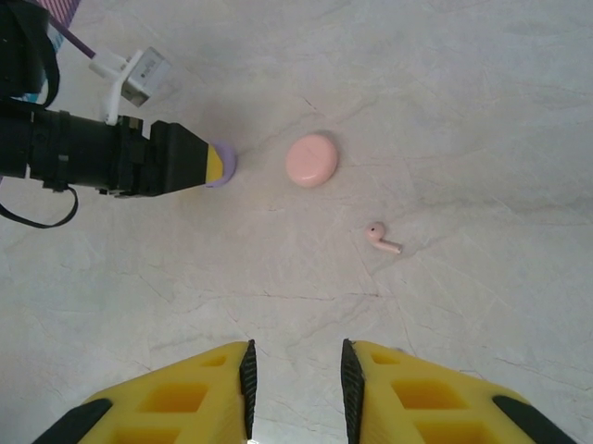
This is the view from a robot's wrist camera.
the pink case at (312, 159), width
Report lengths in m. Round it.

0.05 m

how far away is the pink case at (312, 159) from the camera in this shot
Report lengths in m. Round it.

0.32 m

